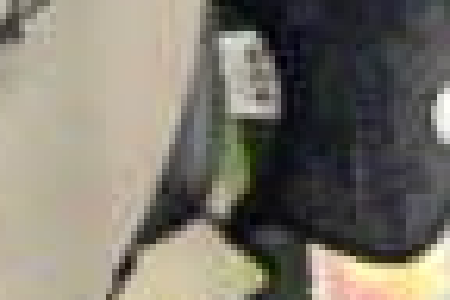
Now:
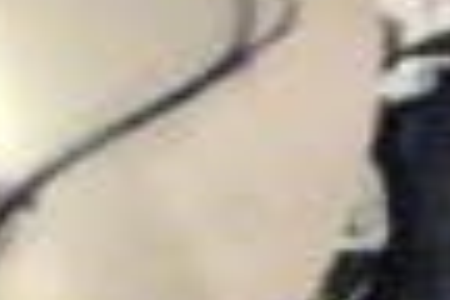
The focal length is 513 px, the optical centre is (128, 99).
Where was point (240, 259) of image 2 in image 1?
[46, 228]
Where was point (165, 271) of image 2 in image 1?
out of view
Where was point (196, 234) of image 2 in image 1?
out of view
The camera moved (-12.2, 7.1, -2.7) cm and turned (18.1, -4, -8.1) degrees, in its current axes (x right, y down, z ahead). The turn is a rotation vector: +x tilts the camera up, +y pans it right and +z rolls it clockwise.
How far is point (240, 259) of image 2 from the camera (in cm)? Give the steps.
In image 1: (46, 228)
Lens distortion: too large to triangulate
Depth ≈ 31.3 cm
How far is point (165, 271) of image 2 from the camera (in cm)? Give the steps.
In image 1: out of view, so can't triangulate
Depth ≈ 29.1 cm
